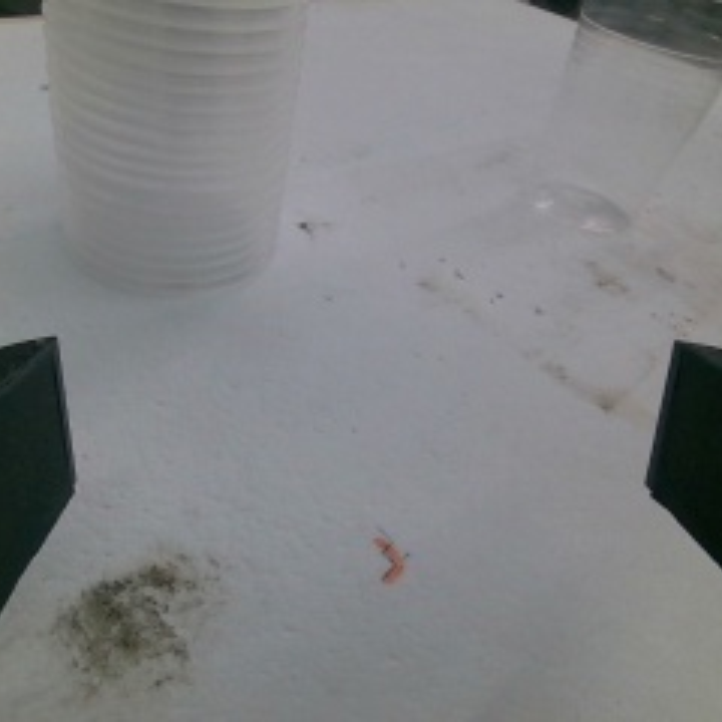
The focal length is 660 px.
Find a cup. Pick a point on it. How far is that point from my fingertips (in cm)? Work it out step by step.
Where the fingertips would meet: at (356, 404), depth ~ 11.4 cm
Cup: at (657, 49), depth ~ 23.2 cm
Forward = object depth - fingertip depth = 23.2 - 11.4 = 11.8 cm
Right of the fingertips ~ 11.8 cm
Down from the fingertips ~ -11.9 cm
Distance = sqrt(forward**2 + right**2 + down**2) = sqrt(11.8**2 + 11.8**2 + (-11.9)**2) = 20.5 cm
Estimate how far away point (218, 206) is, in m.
0.187
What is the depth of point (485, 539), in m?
0.152
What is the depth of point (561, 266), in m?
0.253
